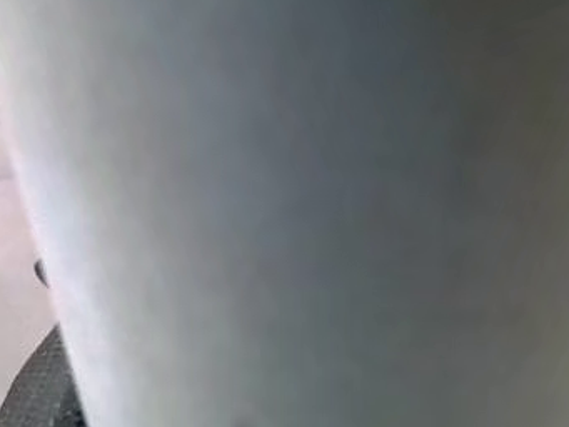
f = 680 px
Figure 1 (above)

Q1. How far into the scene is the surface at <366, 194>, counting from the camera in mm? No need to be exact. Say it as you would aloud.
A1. Forty-eight millimetres.

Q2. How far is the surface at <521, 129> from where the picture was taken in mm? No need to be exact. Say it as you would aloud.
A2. Forty-seven millimetres.

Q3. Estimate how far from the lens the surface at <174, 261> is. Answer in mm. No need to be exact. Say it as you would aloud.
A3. Fifty-three millimetres.

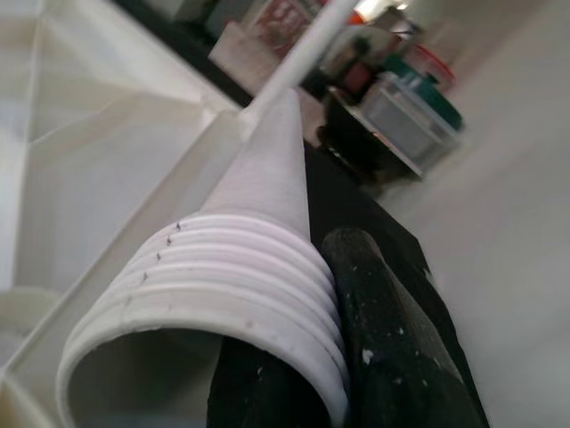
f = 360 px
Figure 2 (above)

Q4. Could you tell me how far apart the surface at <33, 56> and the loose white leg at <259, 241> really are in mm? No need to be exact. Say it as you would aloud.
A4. Two hundred ninety-seven millimetres.

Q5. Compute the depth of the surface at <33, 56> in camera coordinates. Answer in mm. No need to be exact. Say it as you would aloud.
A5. Two hundred seventy millimetres.

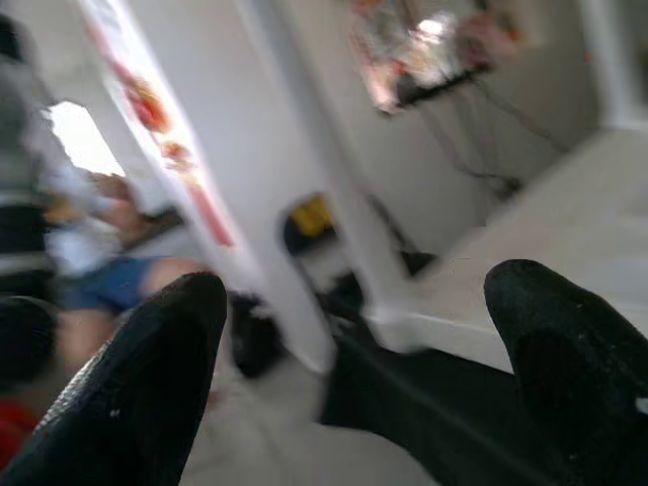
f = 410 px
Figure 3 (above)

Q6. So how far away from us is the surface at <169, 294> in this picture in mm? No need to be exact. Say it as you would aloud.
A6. Eighty-one millimetres.

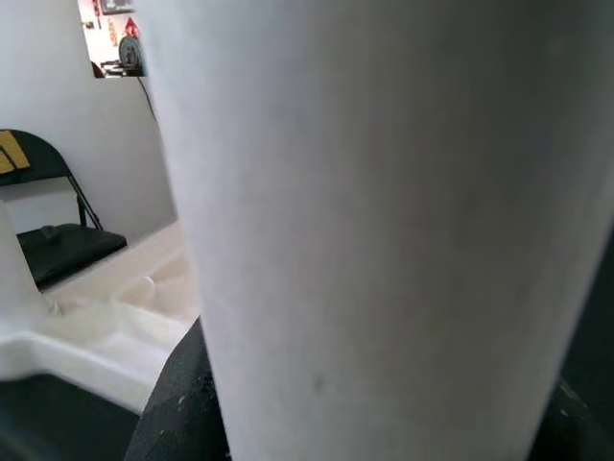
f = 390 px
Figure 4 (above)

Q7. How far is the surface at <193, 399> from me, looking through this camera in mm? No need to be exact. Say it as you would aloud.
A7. Sixty-five millimetres.

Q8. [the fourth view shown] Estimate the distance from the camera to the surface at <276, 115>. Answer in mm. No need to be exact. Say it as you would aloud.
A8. Forty-six millimetres.

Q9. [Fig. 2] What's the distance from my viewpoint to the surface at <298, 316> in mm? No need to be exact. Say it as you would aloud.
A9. Sixty millimetres.

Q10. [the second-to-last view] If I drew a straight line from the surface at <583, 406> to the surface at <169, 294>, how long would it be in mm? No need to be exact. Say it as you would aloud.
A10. Seventy-six millimetres.

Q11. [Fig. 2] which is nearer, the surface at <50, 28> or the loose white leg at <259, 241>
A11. The loose white leg at <259, 241>.

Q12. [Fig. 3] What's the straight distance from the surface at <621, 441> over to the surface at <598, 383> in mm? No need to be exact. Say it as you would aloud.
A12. Eight millimetres.

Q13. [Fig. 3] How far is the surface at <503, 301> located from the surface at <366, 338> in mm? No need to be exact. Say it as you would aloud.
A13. Three hundred eighty-one millimetres.

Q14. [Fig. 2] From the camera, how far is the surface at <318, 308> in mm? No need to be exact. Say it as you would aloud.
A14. Sixty-three millimetres.

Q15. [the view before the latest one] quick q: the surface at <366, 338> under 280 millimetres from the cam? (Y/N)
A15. N.

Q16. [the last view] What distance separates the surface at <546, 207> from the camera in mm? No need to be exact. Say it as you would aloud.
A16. Forty-nine millimetres.

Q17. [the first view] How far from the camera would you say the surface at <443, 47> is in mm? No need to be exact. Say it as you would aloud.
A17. Forty-four millimetres.

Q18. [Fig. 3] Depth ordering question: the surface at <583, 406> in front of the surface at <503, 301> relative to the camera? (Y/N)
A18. Y.

